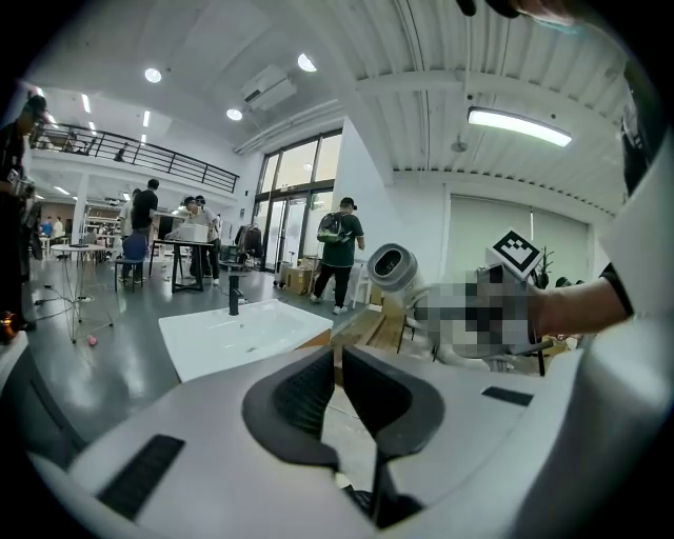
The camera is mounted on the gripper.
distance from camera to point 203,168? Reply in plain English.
Close to 404 centimetres.
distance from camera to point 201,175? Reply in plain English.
Close to 405 centimetres.
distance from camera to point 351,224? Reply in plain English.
Close to 196 centimetres.
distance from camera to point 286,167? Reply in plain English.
Close to 445 centimetres.
